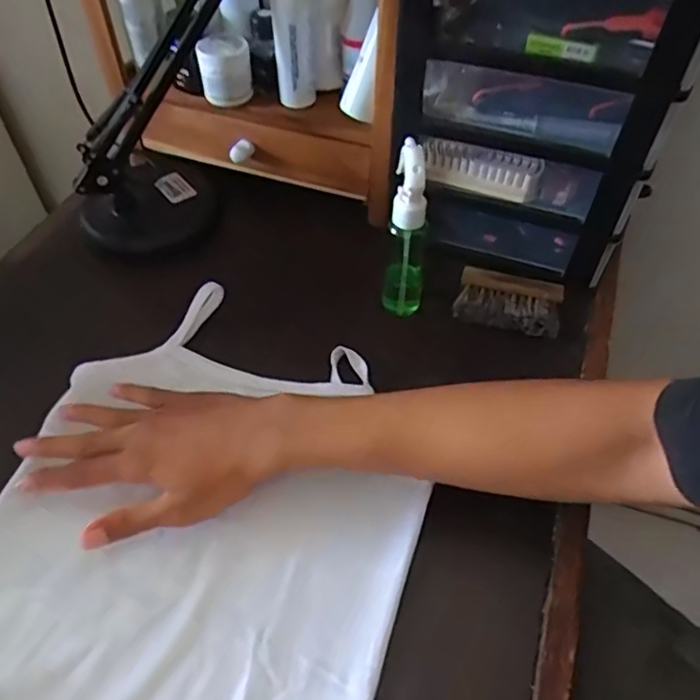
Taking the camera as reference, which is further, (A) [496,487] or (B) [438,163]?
(B) [438,163]

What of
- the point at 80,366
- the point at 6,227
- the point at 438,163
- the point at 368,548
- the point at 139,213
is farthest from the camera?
the point at 6,227

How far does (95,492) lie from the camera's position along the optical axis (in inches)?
16.37

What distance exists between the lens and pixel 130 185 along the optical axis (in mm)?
604

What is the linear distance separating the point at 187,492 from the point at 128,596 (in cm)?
8.3

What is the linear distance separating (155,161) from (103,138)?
4.48 inches

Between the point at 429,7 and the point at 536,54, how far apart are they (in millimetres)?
89

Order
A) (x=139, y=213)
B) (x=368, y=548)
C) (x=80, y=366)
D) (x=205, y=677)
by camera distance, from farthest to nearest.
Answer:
(x=139, y=213), (x=80, y=366), (x=368, y=548), (x=205, y=677)

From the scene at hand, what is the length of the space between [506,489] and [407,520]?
73 mm

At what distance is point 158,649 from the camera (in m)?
0.381

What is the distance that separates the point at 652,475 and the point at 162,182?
544mm

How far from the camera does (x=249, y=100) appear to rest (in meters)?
0.599

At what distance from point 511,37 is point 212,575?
0.467m

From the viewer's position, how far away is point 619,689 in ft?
1.492

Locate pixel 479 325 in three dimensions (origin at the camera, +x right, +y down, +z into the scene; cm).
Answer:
(12.1, -2.3, 54.6)

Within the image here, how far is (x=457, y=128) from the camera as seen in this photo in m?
0.501

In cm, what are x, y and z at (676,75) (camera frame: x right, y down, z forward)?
(31.9, -26.7, 56.8)

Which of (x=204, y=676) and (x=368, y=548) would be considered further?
(x=368, y=548)

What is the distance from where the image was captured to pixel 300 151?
0.600m

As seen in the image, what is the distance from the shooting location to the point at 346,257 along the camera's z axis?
566 mm

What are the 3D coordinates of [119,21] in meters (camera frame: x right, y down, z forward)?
(-0.226, -0.323, 0.573)

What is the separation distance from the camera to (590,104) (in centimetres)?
45.9

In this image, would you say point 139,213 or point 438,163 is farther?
point 139,213
